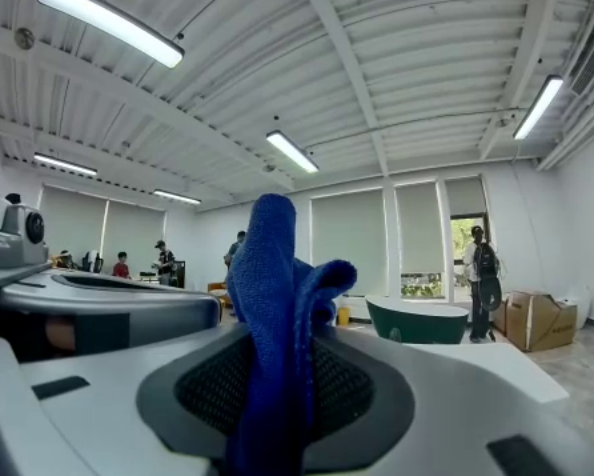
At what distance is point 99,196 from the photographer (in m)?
3.323

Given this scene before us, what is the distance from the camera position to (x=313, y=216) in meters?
4.248

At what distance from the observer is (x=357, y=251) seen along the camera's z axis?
151.21 inches

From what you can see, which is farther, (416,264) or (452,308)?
(416,264)

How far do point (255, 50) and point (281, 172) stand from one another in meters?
2.475

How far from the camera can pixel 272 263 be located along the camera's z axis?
10.3 centimetres

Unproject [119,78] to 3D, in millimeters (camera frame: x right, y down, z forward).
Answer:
(-1725, -1574, 1203)

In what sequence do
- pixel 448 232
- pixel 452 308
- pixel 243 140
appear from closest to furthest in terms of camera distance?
pixel 452 308 < pixel 243 140 < pixel 448 232

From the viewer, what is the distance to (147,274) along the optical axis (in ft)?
11.660

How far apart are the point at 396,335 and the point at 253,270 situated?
907 millimetres

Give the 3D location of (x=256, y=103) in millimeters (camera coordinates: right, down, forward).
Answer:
(-432, -1499, 1949)

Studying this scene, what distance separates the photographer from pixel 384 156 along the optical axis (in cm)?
293.9

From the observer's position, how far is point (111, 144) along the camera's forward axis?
2242 mm

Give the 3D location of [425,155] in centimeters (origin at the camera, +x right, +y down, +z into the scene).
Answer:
(223.3, -138.1, 303.9)

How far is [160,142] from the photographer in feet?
8.086

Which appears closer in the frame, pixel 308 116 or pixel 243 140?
pixel 308 116

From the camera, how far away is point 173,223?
14.704 ft

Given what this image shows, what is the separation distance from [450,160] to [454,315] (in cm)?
249.8

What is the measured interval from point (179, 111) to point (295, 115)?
137.7 cm

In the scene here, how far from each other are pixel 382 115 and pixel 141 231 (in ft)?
17.526

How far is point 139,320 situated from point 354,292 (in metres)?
4.059

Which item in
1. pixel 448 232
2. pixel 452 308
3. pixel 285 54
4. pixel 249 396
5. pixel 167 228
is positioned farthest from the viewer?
pixel 167 228

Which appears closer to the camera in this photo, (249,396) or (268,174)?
(249,396)
